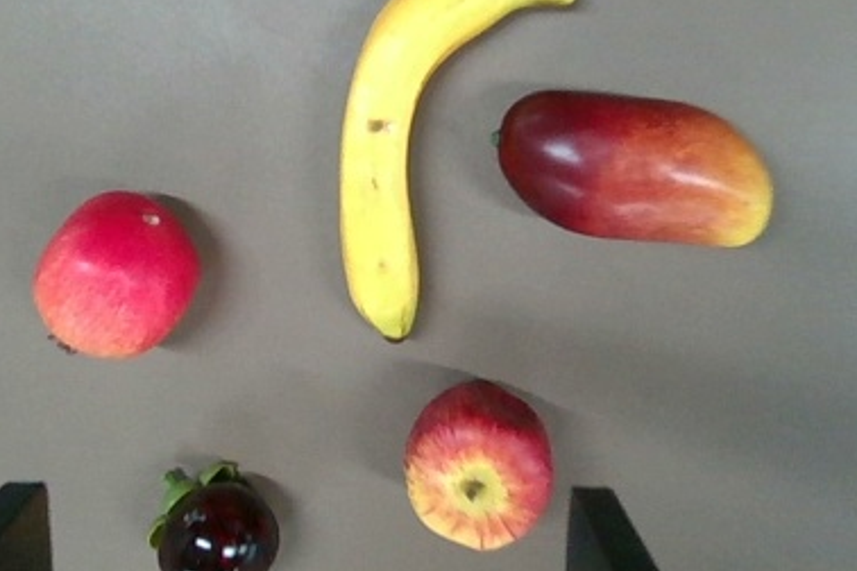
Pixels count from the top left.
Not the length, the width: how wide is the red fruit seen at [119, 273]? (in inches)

Probably around 3.2 inches.

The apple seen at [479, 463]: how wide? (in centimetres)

Probably around 6.8 centimetres.

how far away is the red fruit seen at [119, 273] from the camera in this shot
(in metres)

0.405 metres.

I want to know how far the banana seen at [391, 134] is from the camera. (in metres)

Roughly 0.405 metres.

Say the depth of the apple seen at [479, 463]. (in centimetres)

Around 38.9 centimetres.

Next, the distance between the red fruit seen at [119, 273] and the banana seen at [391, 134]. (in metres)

I get 0.141 metres.

